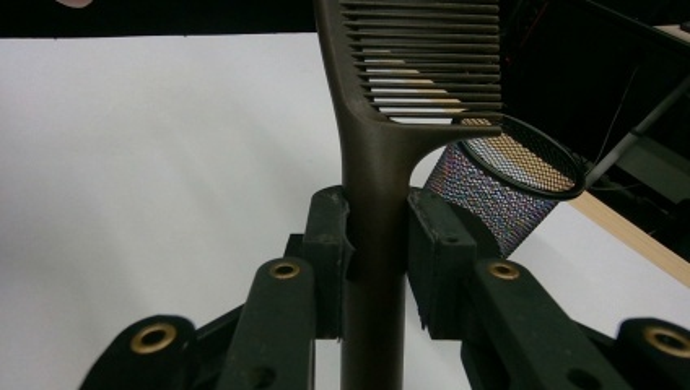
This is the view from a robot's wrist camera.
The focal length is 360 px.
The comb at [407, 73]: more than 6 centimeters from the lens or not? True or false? true
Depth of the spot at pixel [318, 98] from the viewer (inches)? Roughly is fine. approx. 16 inches
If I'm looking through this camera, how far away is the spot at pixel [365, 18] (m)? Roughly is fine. approx. 0.08 meters
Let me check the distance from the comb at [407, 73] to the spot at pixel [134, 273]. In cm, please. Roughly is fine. approx. 20 centimeters
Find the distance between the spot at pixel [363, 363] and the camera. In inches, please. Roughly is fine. approx. 3 inches
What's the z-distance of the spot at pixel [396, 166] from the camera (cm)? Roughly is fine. approx. 8 centimeters
